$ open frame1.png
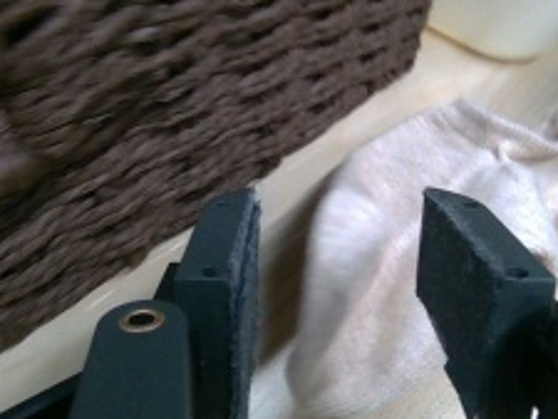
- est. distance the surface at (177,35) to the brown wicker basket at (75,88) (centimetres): 2.6
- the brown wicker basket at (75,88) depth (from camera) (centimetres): 10.2
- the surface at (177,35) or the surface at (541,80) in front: surface at (177,35)
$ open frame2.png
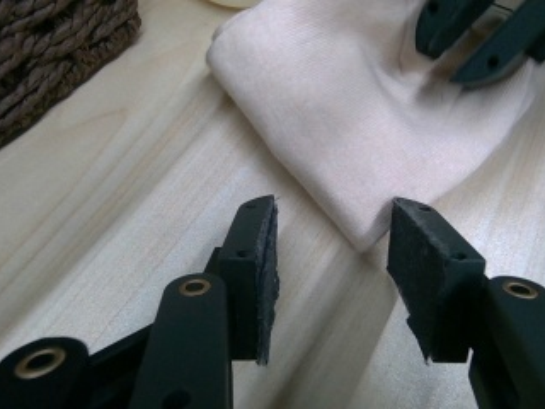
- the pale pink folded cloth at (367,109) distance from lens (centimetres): 11.2
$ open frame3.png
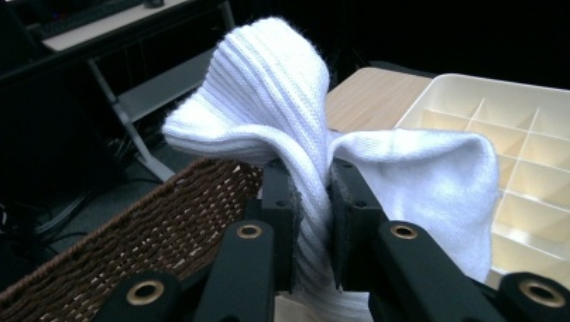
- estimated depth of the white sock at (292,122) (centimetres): 9.9
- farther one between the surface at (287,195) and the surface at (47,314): surface at (47,314)
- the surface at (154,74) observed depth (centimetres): 171.3
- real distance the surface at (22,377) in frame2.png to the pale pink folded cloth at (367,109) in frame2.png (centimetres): 10.2
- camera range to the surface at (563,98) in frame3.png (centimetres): 37.8
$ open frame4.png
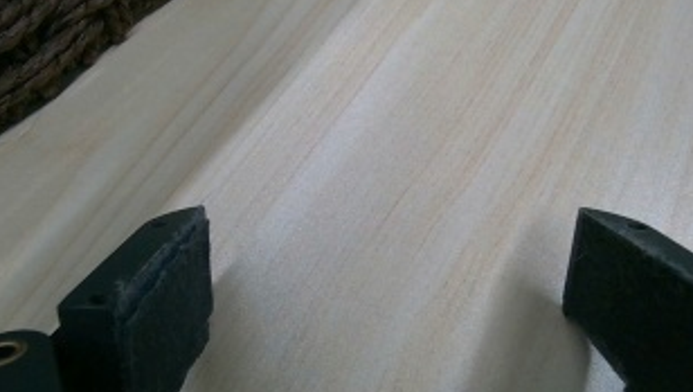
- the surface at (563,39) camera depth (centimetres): 14.6
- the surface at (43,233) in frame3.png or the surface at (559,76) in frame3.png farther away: surface at (43,233) in frame3.png
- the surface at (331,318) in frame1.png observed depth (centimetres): 15.1
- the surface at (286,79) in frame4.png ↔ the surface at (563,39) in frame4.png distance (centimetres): 8.3
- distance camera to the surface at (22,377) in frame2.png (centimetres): 5.1
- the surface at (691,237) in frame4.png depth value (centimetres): 11.4
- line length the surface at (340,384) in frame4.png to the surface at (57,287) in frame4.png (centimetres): 6.5
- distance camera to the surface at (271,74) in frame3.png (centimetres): 9.7
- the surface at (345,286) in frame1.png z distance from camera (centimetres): 15.3
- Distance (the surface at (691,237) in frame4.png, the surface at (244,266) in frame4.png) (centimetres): 10.4
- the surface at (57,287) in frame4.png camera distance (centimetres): 10.6
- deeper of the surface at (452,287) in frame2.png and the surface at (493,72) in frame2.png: surface at (493,72) in frame2.png
